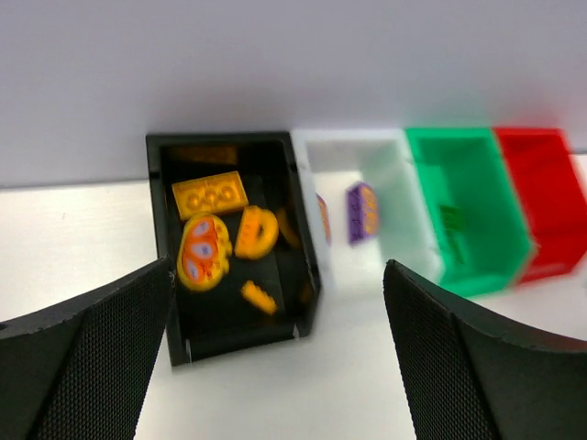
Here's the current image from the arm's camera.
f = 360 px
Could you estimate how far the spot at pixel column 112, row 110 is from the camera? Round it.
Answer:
Around 24 cm.
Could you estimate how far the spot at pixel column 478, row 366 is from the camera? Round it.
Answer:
Around 7 cm.
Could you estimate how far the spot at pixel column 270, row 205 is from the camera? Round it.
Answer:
Around 36 cm.
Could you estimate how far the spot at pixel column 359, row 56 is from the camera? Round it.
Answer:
Around 24 cm.
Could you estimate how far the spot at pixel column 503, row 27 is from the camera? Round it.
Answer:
Around 24 cm.
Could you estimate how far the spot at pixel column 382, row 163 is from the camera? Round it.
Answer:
Around 38 cm.
